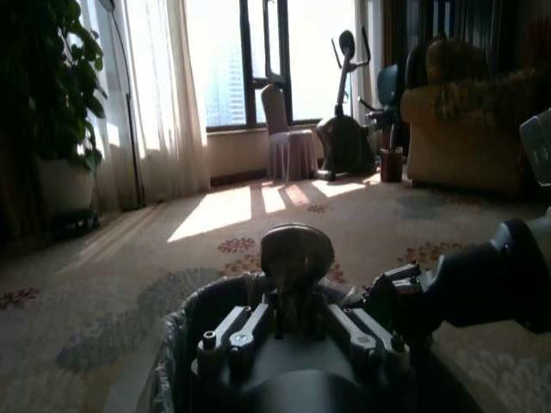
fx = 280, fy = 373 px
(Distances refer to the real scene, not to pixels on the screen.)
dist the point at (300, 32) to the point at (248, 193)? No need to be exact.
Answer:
Around 2.2 m, point to point.
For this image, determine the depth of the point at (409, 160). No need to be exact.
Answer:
Approximately 2.6 m.
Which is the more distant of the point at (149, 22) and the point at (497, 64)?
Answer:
That would be the point at (497, 64).
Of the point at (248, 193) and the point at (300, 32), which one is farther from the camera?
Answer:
The point at (300, 32) is further away.
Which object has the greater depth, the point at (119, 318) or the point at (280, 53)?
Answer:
The more distant is the point at (280, 53).
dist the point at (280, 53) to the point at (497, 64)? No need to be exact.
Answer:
Around 2.7 m.
